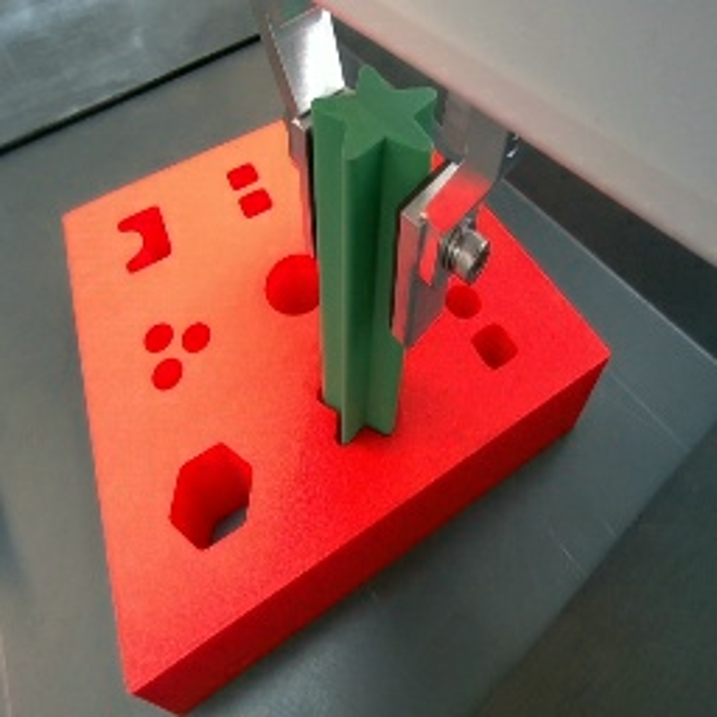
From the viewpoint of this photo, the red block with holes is 22.4 centimeters away.
